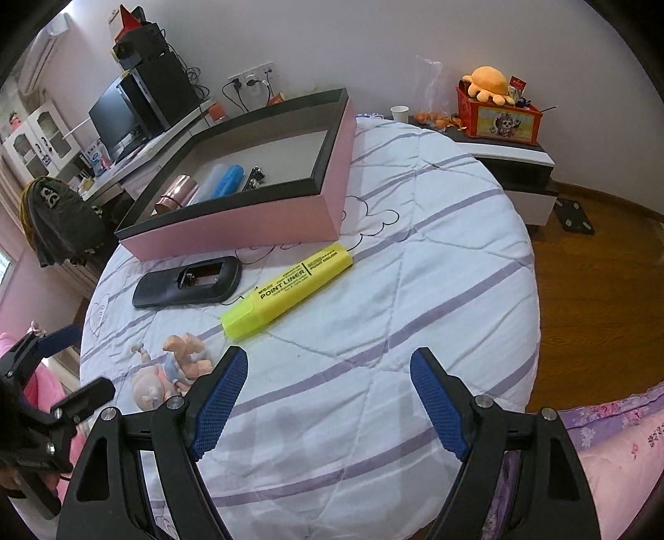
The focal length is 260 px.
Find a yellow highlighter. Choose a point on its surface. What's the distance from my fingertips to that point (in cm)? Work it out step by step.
Where the fingertips would meet: pixel (329, 355), depth ≈ 12.9 cm
Yellow highlighter: pixel (290, 283), depth ≈ 17.3 cm
Forward = object depth − fingertip depth = 17.3 − 12.9 = 4.4 cm
Right of the fingertips ≈ -2.6 cm
Down from the fingertips ≈ -3.8 cm
Straight-line distance = √(forward² + right² + down²) = √(4.4² + (-2.6)² + (-3.8)²) = 6.4 cm
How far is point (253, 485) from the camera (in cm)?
11.2
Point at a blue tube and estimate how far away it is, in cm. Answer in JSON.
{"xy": [226, 180], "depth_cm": 27.6}
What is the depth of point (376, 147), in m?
0.262
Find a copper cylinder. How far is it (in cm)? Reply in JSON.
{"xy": [174, 192], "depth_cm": 25.9}
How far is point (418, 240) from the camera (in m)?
0.178
